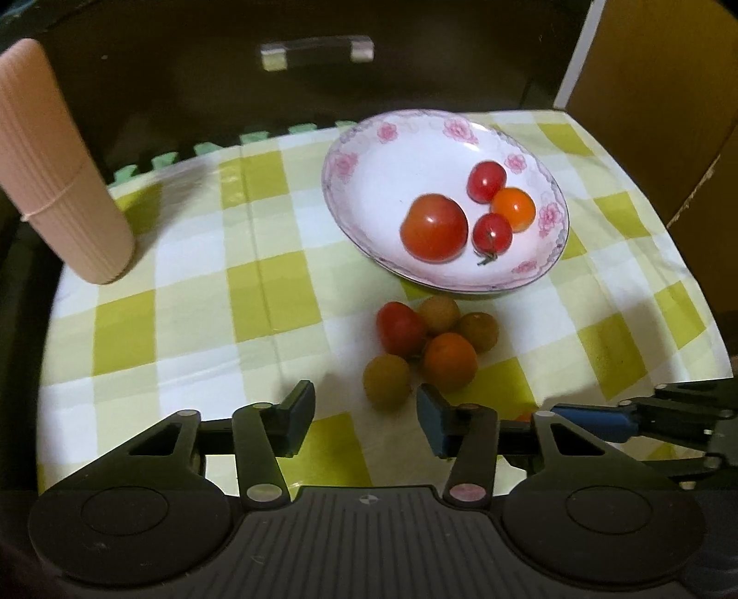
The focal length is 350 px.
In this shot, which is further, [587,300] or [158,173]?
[158,173]

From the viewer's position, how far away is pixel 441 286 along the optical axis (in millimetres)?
191

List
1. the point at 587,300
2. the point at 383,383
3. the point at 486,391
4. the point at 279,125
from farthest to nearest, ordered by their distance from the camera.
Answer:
the point at 279,125, the point at 587,300, the point at 486,391, the point at 383,383

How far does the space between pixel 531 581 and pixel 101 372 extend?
0.253 meters

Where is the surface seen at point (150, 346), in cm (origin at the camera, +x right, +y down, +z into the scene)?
(-14.4, 2.3, 19.5)

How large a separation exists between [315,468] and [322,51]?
0.300 metres

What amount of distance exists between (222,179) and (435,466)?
0.894 ft

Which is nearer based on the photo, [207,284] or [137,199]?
[207,284]

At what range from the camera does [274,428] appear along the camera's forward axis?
98mm

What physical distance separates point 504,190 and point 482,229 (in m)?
0.042

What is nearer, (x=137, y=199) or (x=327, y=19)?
(x=327, y=19)

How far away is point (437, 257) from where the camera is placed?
21.4 centimetres

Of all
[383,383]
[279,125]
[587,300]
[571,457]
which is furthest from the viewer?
[279,125]

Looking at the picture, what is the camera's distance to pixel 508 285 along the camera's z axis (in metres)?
0.196

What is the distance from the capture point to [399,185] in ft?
0.849

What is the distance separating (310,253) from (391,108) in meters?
0.188

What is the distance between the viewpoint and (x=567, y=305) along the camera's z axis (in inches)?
9.04

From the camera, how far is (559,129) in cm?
31.9

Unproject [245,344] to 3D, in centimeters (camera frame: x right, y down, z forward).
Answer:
(-7.6, 2.0, 20.2)

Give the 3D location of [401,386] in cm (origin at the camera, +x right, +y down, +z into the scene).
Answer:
(1.8, 4.0, 18.0)

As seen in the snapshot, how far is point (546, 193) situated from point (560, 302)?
0.295 ft

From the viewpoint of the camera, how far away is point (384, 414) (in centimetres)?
19.1

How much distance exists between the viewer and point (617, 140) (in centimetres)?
60.7
